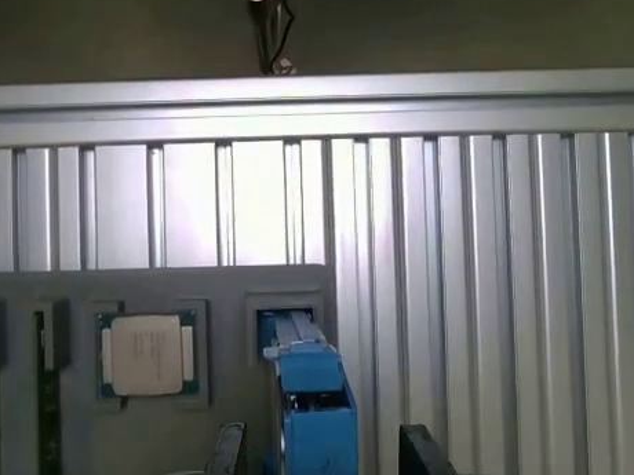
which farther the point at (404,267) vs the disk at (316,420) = point at (404,267)
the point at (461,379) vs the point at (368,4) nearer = point at (461,379)
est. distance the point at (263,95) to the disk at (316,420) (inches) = 8.2
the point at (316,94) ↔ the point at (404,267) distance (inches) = 4.4
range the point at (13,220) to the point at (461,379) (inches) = 10.6
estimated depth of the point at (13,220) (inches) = 11.7
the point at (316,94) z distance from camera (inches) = 12.2
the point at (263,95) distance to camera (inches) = 12.1
